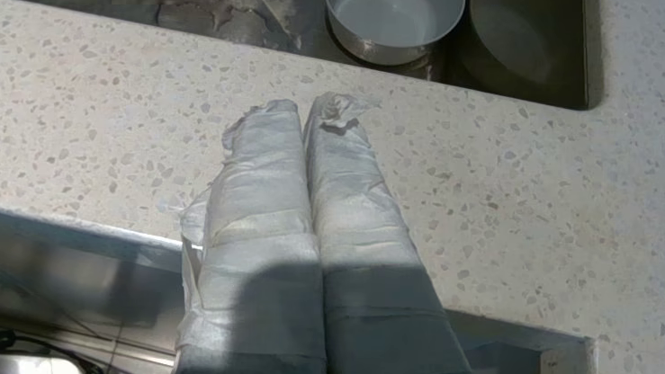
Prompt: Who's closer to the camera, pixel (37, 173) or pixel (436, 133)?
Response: pixel (37, 173)

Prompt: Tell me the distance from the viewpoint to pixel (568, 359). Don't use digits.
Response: twenty-four centimetres

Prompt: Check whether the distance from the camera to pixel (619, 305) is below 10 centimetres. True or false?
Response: false

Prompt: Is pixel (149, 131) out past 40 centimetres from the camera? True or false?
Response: false

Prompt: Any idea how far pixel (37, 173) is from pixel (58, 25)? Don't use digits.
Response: seven centimetres

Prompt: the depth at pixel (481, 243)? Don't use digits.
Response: twenty-four centimetres

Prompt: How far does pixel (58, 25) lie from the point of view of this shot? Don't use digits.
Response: twenty-four centimetres

